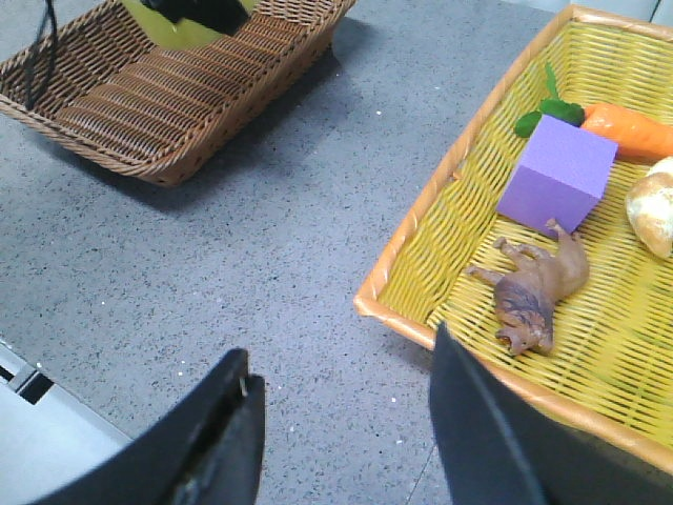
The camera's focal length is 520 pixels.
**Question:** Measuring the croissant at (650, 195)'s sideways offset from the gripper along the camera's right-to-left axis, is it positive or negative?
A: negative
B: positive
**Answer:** A

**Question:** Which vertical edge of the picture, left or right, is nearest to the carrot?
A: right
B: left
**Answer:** A

